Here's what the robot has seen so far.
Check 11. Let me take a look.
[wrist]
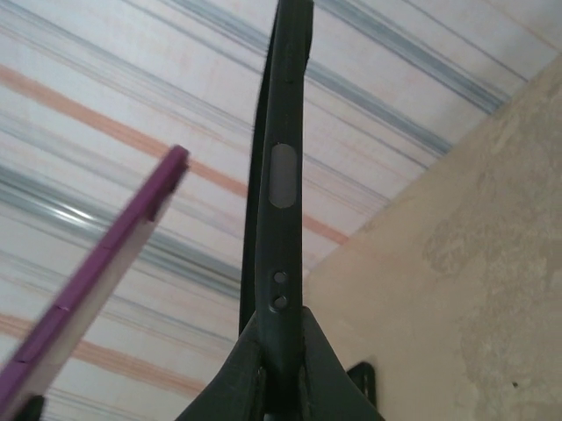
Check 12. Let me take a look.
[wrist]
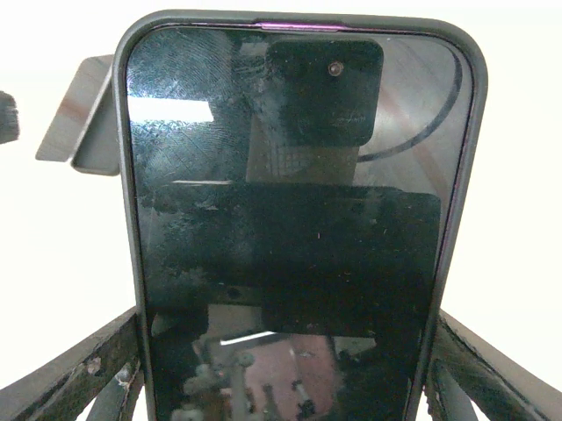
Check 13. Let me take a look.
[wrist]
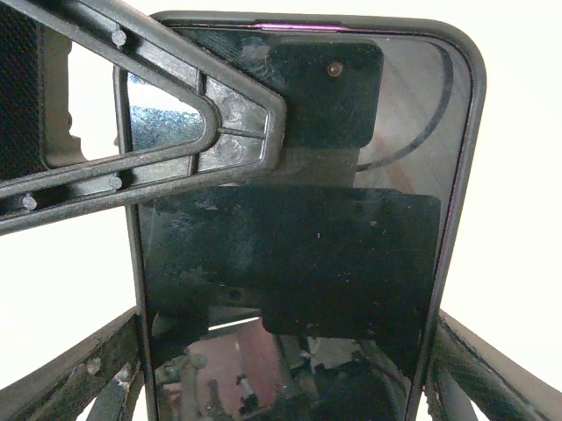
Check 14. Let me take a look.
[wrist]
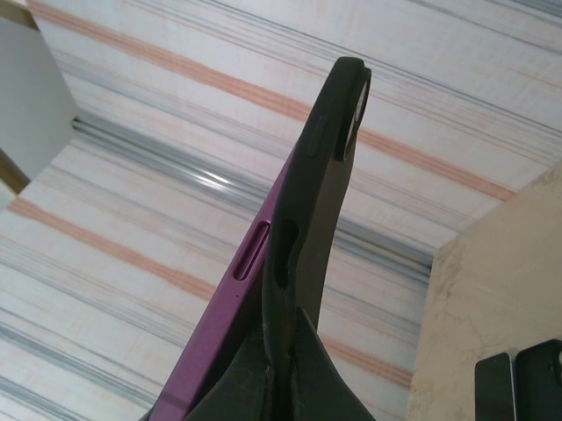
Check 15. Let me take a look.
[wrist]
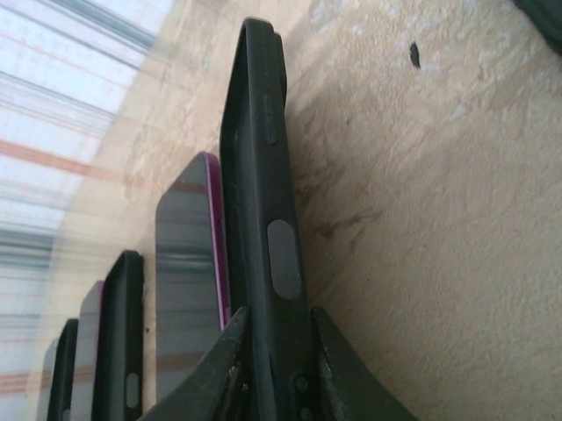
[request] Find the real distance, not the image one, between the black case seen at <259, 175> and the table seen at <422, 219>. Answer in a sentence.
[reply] Between the black case seen at <259, 175> and the table seen at <422, 219>, the distance is 4.5 cm.
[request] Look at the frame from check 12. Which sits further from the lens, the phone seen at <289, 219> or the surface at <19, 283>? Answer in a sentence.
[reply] Out of the surface at <19, 283> and the phone seen at <289, 219>, the one further from the camera is the surface at <19, 283>.
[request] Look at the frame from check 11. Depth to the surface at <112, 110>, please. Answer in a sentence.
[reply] The distance from the camera to the surface at <112, 110> is 57.2 cm.
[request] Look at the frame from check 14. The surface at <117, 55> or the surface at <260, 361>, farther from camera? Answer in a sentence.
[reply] Out of the surface at <117, 55> and the surface at <260, 361>, the one further from the camera is the surface at <117, 55>.
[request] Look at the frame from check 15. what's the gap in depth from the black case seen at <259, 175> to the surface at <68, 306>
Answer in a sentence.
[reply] The depth gap between the black case seen at <259, 175> and the farther surface at <68, 306> is 34.9 cm.
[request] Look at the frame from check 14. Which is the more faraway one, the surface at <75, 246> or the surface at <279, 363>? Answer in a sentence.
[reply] Given the surface at <75, 246> and the surface at <279, 363>, the farther one from the lens is the surface at <75, 246>.
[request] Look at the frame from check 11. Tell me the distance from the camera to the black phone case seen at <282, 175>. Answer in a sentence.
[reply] In camera coordinates, the black phone case seen at <282, 175> has a depth of 8.8 cm.
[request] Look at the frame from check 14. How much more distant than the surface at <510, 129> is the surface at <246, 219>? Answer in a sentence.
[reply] The depth gap between the surface at <510, 129> and the farther surface at <246, 219> is 35.3 cm.
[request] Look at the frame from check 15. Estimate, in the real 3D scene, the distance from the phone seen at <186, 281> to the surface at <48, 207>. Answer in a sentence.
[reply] The distance from the phone seen at <186, 281> to the surface at <48, 207> is 59.6 cm.
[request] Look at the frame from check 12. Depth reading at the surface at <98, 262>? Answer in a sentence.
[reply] The surface at <98, 262> sits 30.5 cm from the camera.
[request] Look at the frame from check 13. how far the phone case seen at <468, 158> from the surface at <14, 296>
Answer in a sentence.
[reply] The Euclidean distance from the phone case seen at <468, 158> to the surface at <14, 296> measures 48.2 cm.
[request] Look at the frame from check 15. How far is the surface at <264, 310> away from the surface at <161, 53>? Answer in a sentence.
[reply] As the crow flies, the surface at <264, 310> to the surface at <161, 53> is 34.5 cm.
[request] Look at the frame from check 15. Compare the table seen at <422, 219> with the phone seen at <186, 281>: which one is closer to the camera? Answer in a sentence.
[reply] When the table seen at <422, 219> and the phone seen at <186, 281> are compared by distance to the camera, the closer is the table.
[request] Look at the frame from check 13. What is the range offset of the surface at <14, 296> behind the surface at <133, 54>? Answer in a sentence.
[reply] The range offset of the surface at <14, 296> beyond the surface at <133, 54> is 32.3 cm.
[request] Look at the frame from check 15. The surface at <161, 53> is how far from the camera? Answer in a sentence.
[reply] The distance from the camera to the surface at <161, 53> comes out to 34.7 cm.
